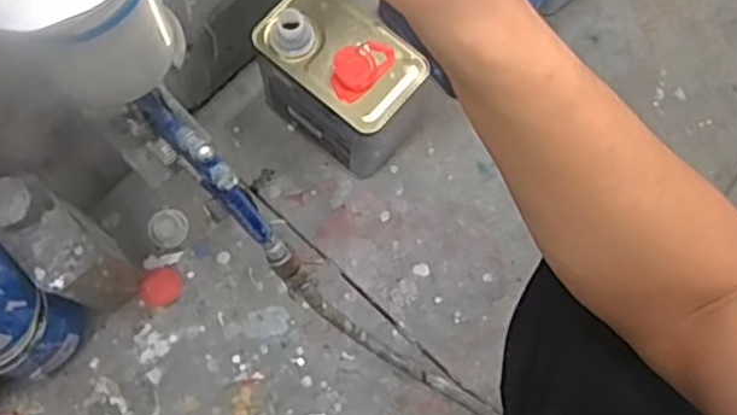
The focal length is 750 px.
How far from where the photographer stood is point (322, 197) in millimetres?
906

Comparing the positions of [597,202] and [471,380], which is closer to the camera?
[597,202]

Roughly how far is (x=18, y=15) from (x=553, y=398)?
1.261 ft

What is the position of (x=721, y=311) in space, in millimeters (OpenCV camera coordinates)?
(170, 50, 363)

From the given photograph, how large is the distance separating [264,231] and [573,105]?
0.37m

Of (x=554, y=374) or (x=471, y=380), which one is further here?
(x=471, y=380)

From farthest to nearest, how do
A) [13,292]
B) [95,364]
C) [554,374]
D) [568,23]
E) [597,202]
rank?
[568,23] → [95,364] → [13,292] → [554,374] → [597,202]

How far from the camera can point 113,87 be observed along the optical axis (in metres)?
0.47

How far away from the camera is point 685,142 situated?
962 millimetres

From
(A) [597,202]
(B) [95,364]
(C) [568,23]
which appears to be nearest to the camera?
(A) [597,202]

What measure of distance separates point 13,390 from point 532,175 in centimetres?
70.3

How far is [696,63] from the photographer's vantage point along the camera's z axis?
38.26 inches

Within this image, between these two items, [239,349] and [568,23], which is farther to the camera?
[568,23]

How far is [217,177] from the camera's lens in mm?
549

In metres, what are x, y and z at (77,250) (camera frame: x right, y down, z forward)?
(-0.269, 0.040, 0.696)

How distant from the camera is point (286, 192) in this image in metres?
0.91

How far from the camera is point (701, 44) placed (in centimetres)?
98.3

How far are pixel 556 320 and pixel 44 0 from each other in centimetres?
34.7

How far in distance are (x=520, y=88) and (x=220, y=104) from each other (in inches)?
26.81

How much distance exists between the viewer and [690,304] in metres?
0.37

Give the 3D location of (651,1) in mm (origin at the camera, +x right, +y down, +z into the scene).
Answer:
(381, -276, 1002)

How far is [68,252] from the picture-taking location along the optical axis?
69.2 centimetres

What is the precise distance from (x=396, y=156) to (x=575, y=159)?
0.59 metres
